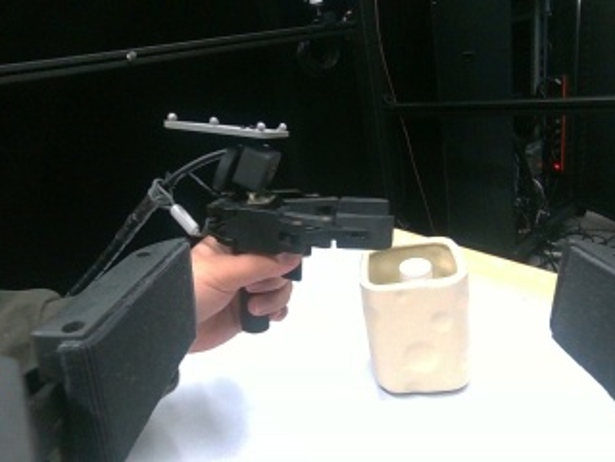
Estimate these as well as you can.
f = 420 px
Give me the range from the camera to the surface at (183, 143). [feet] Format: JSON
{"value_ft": 3.9}

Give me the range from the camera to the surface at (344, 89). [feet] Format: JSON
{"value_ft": 4.9}

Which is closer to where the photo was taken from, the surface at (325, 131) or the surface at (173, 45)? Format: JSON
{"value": "surface at (173, 45)"}

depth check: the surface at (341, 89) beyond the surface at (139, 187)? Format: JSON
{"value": true}

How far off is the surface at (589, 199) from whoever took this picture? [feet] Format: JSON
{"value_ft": 6.3}

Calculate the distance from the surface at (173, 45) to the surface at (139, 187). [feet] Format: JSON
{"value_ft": 1.3}

